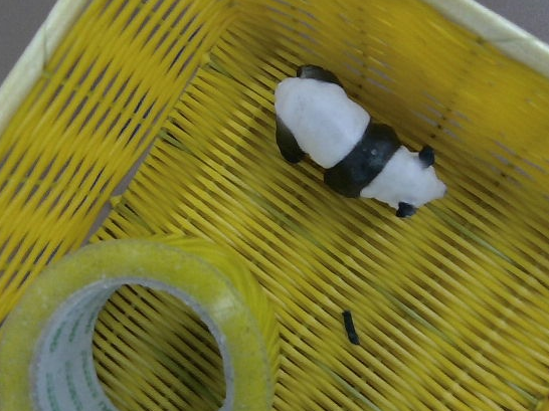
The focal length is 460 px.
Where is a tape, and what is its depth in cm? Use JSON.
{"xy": [48, 387], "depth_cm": 19.8}
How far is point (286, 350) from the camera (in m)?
0.228
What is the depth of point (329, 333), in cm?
22.6
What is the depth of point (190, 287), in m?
0.176
